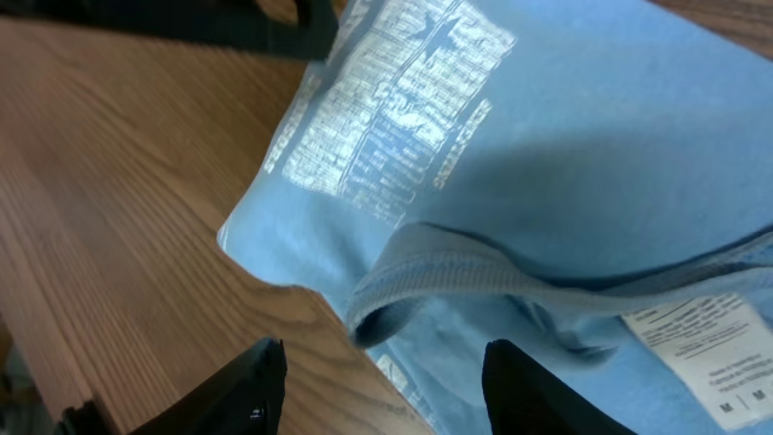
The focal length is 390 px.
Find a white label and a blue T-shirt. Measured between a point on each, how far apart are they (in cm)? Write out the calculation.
White label: pixel (707, 332), depth ≈ 11.3 cm
Blue T-shirt: pixel (535, 133), depth ≈ 12.4 cm
Offset across the image ≈ 7.6 cm
Depth offset = 12.4 − 11.3 = 1.1 cm
Straight-line distance = √(offset across the image² + depth offset²) = √(7.6² + 1.1²) = 7.7 cm
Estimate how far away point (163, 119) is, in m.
0.29
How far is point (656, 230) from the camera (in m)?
0.12
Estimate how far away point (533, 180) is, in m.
0.12
